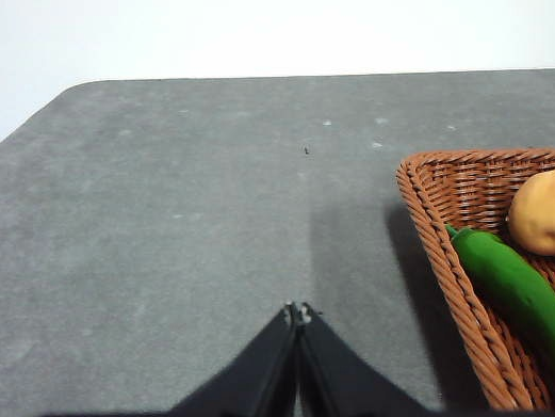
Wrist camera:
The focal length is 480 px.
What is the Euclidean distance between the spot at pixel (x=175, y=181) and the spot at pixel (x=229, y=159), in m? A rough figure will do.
About 0.07 m.

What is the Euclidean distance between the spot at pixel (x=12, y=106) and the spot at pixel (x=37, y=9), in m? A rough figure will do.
About 0.16 m.

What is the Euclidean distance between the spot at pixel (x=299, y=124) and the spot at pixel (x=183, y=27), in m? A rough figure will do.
About 0.27 m.

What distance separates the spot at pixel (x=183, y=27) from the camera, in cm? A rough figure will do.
About 73 cm.

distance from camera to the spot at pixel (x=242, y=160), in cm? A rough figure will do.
About 50 cm.

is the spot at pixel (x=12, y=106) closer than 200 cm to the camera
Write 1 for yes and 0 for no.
1

